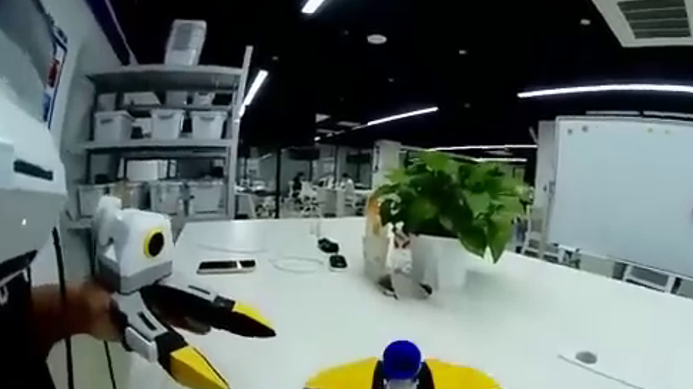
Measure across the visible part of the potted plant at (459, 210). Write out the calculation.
Real size ≈ 26.7 cm
Endpoints: (424, 153), (485, 253)
Size in the image = √((485 - 424)² + (253 - 153)²) = 117 px
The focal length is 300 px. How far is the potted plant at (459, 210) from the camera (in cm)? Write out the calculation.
Distance from the camera = focal length × real size / size in the image = 300 × 26.7 / 117 = 68.5 cm
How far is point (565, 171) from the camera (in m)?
1.225
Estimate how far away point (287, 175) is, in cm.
542.3
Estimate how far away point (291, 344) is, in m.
0.432
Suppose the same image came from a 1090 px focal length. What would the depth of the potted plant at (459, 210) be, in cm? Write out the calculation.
Distance from the camera = focal length × real size / size in the image = 1090 × 26.7 / 117 = 248.7 cm
